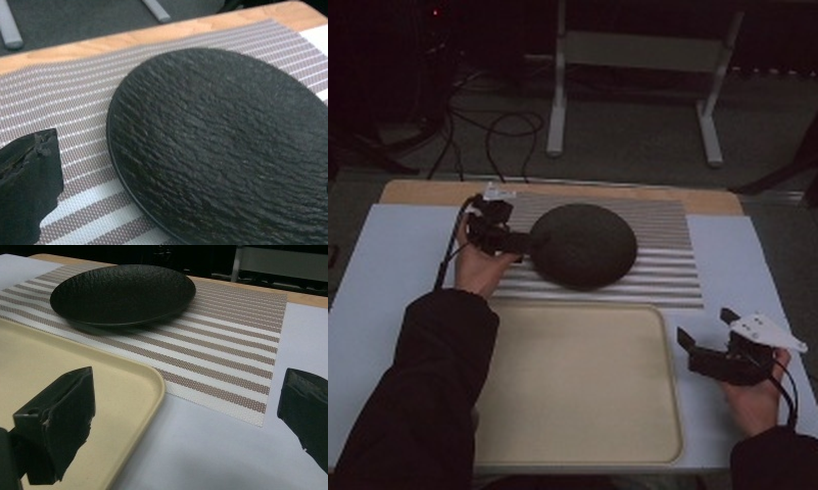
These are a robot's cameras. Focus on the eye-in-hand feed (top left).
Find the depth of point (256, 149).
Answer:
22.9 cm or so.
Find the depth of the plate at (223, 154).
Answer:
21.9 cm or so.
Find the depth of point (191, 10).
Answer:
160.2 cm or so.
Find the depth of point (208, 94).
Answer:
25.7 cm or so.
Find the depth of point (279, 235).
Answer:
17.7 cm or so.
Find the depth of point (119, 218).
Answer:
18.2 cm or so.
